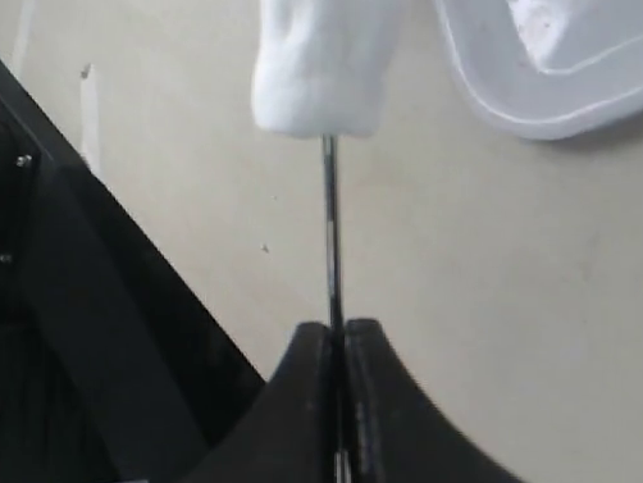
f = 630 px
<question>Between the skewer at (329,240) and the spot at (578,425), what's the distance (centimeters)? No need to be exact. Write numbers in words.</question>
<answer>Eleven centimetres</answer>
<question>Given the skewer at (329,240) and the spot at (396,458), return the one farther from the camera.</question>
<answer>The skewer at (329,240)</answer>
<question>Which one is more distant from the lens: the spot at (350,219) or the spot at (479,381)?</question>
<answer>The spot at (350,219)</answer>
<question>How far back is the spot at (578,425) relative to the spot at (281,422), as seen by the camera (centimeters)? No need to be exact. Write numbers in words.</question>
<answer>Ten centimetres</answer>
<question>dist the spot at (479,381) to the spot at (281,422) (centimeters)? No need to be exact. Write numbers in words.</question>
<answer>Fourteen centimetres</answer>
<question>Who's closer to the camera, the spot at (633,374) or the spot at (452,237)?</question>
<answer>The spot at (633,374)</answer>
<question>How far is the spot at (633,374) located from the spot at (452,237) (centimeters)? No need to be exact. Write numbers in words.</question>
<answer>Seven centimetres</answer>
